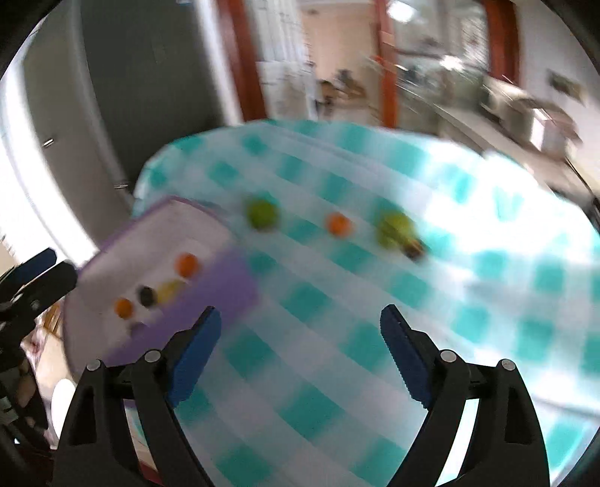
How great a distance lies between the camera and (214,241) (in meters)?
0.390

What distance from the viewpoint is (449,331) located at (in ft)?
0.892

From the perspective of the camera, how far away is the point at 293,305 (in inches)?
13.74

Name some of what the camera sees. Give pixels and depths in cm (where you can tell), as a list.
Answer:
- yellow-green fruit (168,291)
- green fruit (262,213): 45.6 cm
- green pear (394,226): 36.0 cm
- dark plum (146,295): 36.6 cm
- purple-rimmed white tray (233,284): 29.9 cm
- teal-and-white checked cloth (337,337): 30.3 cm

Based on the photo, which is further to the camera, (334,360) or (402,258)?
(402,258)

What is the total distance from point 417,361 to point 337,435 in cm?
22.5

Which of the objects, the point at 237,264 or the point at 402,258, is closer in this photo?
the point at 237,264

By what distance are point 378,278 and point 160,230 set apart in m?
0.433

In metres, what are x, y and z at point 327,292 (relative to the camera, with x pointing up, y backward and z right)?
(-0.068, -0.358, 0.042)

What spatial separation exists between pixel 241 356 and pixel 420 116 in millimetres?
1545

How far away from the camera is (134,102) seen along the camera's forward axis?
0.514m

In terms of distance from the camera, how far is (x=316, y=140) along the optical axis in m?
0.455

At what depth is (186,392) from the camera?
6.7 cm

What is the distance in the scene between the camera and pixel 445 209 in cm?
34.3

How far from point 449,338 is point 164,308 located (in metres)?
0.375

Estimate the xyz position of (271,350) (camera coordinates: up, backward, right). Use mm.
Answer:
(-142, -300, -41)

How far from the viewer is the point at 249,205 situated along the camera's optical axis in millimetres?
477

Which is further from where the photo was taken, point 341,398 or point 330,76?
point 330,76
